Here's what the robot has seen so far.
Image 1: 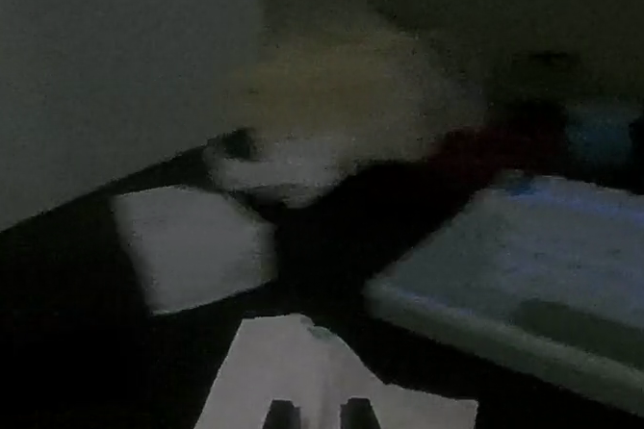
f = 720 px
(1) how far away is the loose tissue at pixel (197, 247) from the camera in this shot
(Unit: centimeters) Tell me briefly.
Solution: The z-distance from the camera to the loose tissue at pixel (197, 247) is 38.6 centimetres.
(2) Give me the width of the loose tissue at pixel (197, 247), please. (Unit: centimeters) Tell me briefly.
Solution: Edge to edge, the loose tissue at pixel (197, 247) spans 7.9 centimetres.
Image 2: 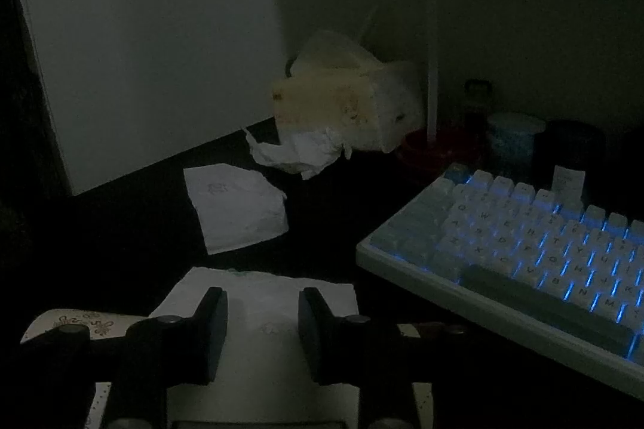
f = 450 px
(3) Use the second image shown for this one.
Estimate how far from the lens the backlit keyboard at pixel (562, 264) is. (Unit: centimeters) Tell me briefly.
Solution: Along the camera's viewing axis, the backlit keyboard at pixel (562, 264) is 22.7 centimetres out.
